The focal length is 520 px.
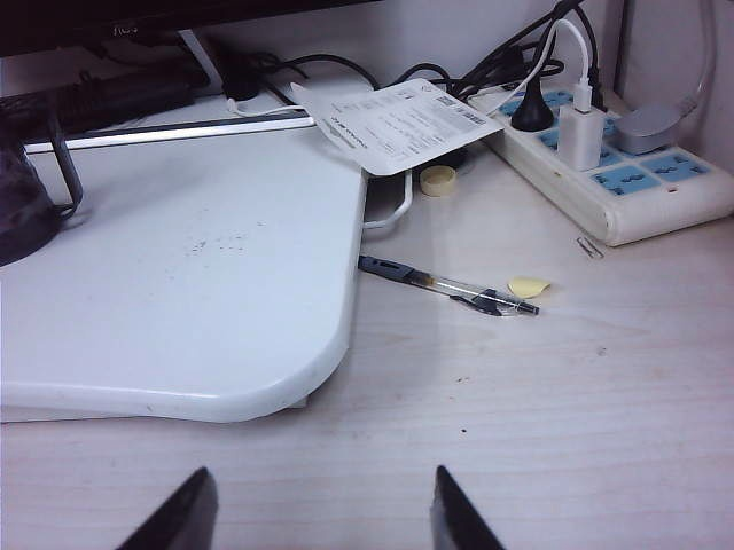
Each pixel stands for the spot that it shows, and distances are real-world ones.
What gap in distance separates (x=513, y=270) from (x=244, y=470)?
0.705ft

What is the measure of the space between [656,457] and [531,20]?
473 millimetres

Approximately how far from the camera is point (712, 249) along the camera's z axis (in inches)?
14.02

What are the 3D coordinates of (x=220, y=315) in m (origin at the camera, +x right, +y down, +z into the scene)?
(-0.080, 0.022, 0.272)

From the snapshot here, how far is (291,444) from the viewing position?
0.271m

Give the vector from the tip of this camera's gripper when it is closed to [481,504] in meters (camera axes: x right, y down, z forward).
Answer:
(0.057, 0.066, 0.139)

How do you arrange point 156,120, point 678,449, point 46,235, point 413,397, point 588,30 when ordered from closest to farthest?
point 678,449, point 413,397, point 46,235, point 588,30, point 156,120

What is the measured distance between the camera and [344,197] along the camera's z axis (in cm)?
36.0

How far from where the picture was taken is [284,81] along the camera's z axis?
22.91 inches

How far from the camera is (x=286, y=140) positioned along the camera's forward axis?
46.0cm

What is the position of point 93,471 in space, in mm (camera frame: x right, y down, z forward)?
(-144, 102, 268)

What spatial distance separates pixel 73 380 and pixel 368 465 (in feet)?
0.475

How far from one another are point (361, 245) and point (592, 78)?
8.33 inches

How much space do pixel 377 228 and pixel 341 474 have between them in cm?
22.0

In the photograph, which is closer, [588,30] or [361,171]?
[361,171]

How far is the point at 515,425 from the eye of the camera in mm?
264

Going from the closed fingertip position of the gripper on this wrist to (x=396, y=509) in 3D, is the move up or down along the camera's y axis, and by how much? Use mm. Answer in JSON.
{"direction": "down", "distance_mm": 70}

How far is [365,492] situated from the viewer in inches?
9.66

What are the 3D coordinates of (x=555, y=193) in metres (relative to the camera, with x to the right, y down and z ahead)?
(0.143, -0.063, 0.412)

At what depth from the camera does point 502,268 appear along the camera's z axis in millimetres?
366

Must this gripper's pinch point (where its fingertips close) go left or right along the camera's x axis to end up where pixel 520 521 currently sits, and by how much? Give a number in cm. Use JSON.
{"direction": "right", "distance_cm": 7.2}

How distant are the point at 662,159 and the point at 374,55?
33.0cm

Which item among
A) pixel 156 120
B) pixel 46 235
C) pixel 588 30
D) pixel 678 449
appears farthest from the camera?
pixel 156 120

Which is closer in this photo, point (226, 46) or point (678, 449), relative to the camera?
point (678, 449)

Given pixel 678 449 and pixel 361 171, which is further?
pixel 361 171

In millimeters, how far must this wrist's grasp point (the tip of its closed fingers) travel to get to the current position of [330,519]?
160

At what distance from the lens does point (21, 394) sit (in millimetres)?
247
